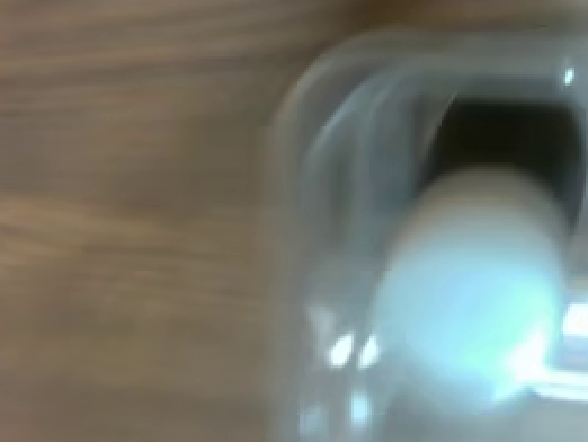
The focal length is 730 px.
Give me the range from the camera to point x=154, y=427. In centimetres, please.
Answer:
28.4 centimetres
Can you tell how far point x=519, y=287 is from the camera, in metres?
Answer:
0.100 metres
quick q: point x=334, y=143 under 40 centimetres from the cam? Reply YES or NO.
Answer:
YES
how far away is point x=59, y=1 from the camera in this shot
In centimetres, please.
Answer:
23.4 centimetres
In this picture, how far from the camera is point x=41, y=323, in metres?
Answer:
0.281 metres
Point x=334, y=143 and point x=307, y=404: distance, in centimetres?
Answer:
9.6 centimetres
